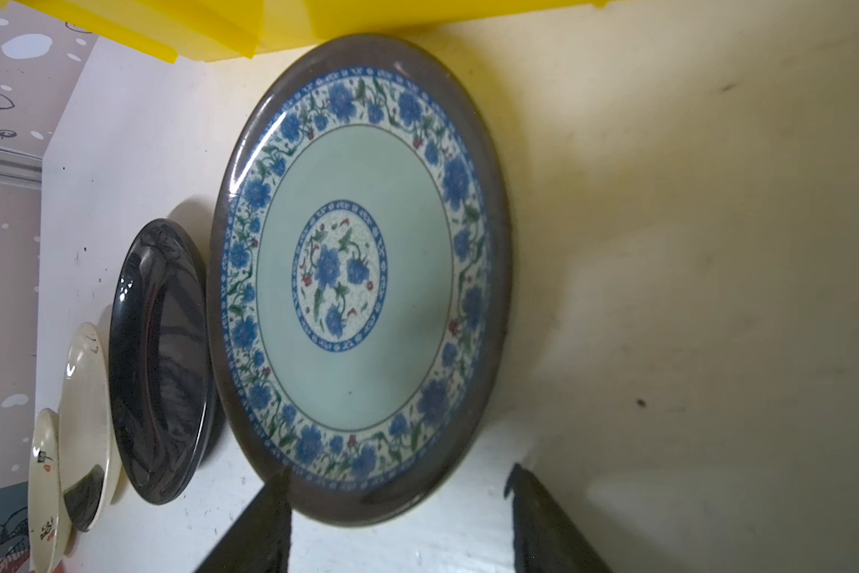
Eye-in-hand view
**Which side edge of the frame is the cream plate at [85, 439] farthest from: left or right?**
right

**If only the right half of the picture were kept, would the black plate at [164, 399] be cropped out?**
yes

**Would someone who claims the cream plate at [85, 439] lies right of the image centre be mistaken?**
yes

